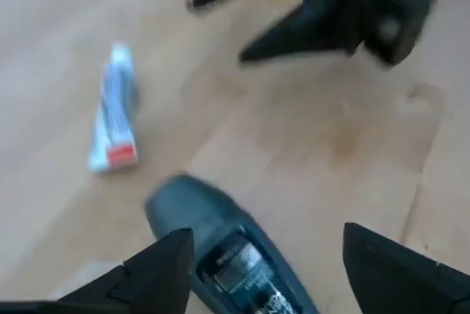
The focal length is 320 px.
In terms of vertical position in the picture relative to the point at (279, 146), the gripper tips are further down.
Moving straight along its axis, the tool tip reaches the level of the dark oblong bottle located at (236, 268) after 2.1 cm.
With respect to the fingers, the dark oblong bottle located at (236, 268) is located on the left.
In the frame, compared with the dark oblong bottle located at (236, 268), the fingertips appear higher.
